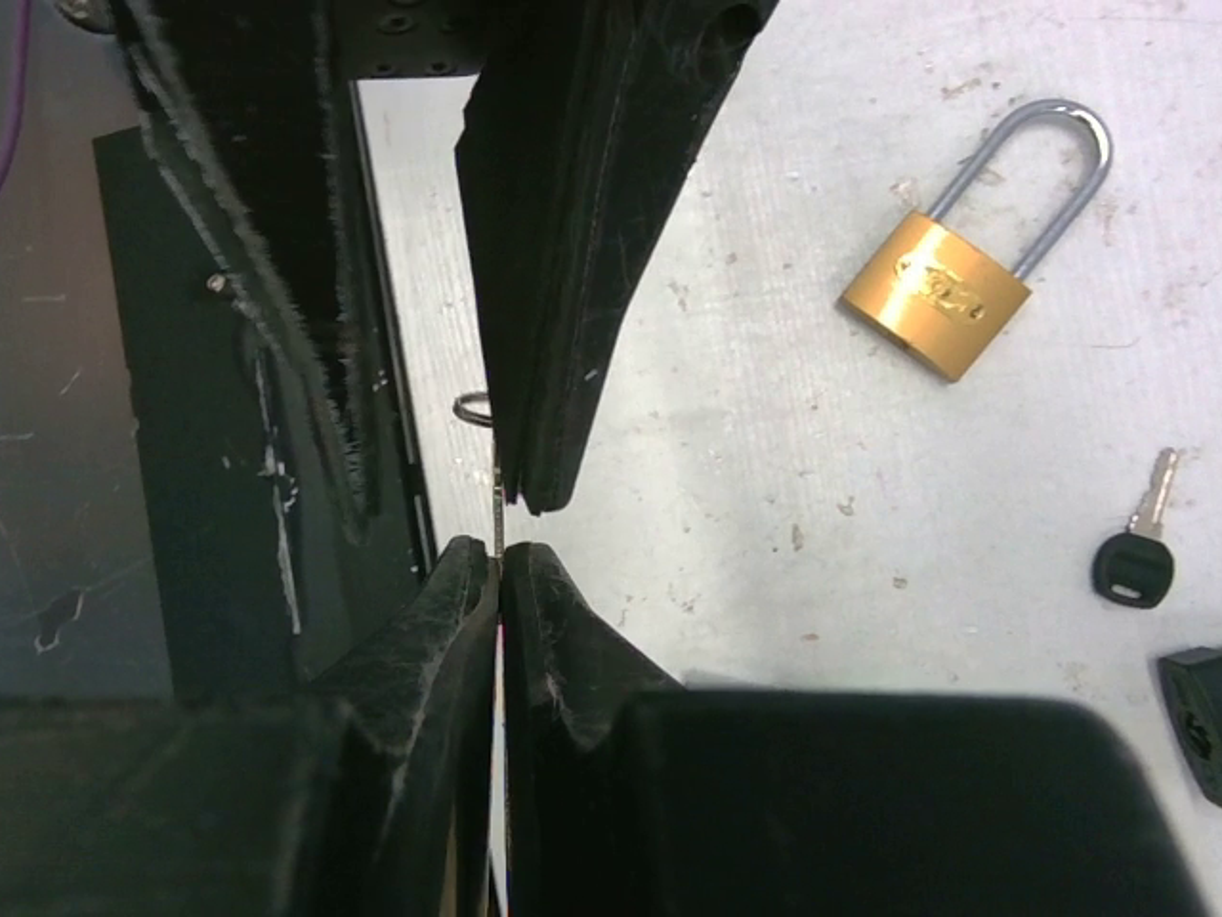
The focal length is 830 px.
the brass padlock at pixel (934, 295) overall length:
12 cm
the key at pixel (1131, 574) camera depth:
32 cm
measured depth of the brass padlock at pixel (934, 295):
33 cm
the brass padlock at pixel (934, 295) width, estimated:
5 cm
